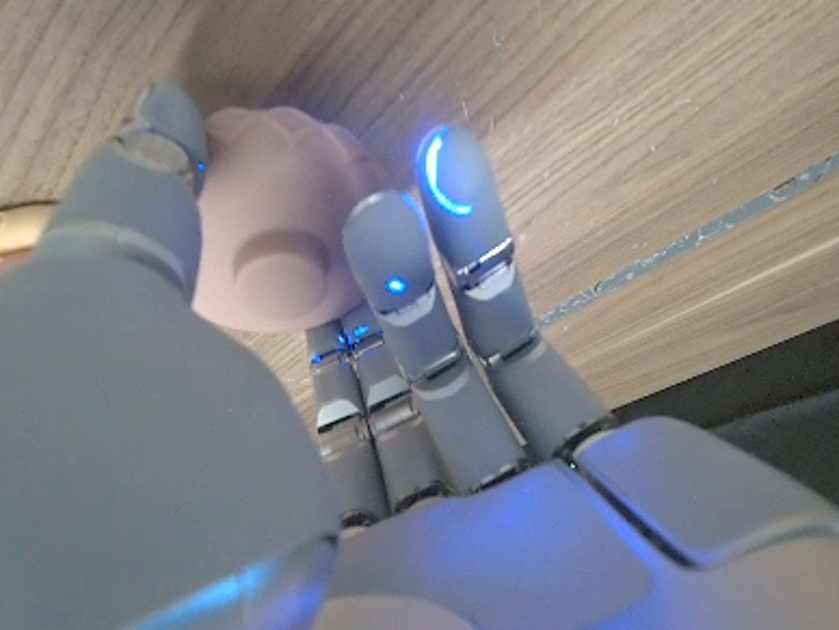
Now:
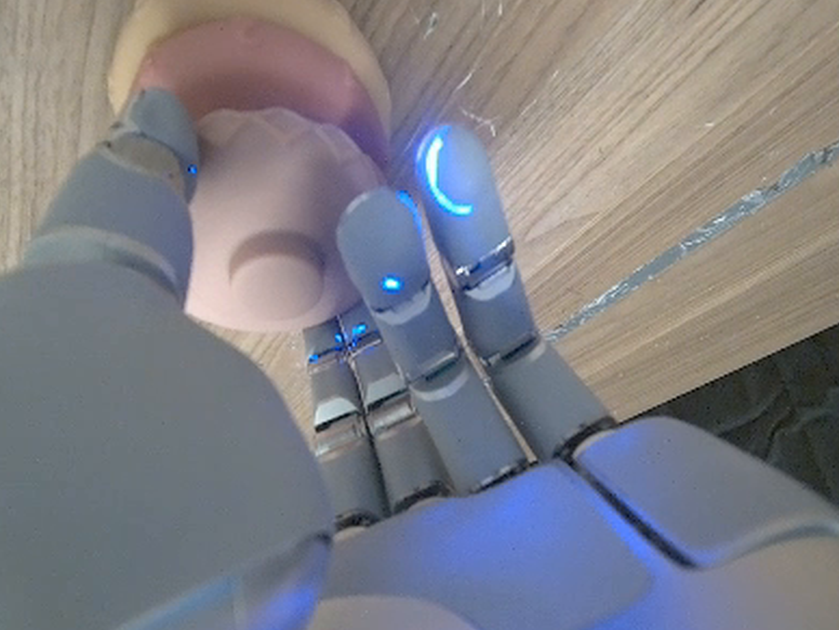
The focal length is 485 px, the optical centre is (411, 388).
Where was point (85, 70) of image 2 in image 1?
out of view
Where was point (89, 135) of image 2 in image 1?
out of view
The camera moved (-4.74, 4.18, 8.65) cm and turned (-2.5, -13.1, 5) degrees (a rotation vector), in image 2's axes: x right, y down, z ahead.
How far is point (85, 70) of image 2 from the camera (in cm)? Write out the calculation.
In image 1: out of view, so can't triangulate
Estimated depth ≈ 15.5 cm
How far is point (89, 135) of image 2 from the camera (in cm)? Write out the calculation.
In image 1: out of view, so can't triangulate
Estimated depth ≈ 17.3 cm
